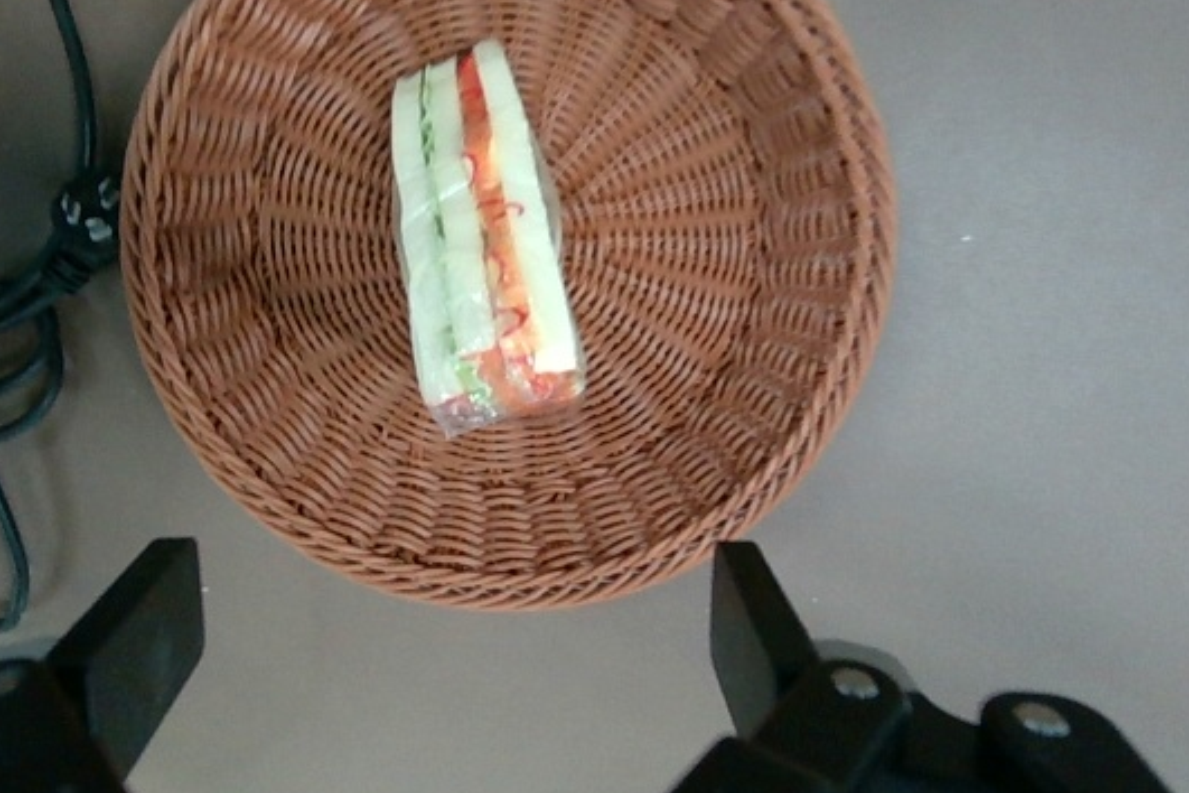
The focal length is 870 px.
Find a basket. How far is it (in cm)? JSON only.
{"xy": [746, 375], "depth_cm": 36.8}
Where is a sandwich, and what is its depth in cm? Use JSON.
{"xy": [484, 245], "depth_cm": 28.4}
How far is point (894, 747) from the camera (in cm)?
9.5
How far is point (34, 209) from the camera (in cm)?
38.5
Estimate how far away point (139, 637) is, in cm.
12.4
